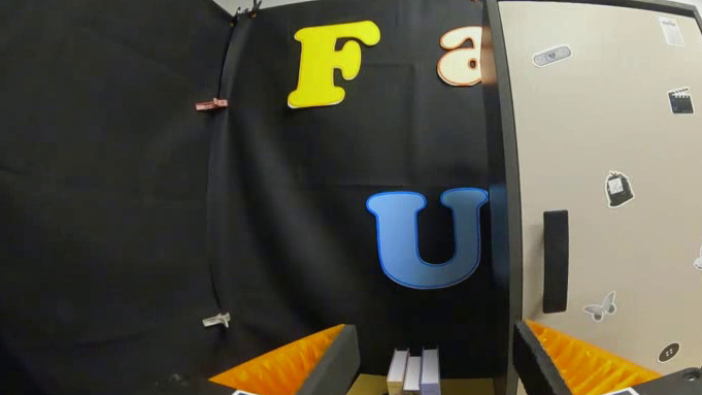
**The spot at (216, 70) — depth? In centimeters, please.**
97.7 cm

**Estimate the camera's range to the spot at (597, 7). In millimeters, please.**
308 mm

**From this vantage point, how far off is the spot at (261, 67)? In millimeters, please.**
992 mm

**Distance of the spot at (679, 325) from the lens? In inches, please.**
10.6 in

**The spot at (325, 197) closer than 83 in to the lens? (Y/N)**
Y

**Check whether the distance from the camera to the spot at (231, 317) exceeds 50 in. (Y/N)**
N

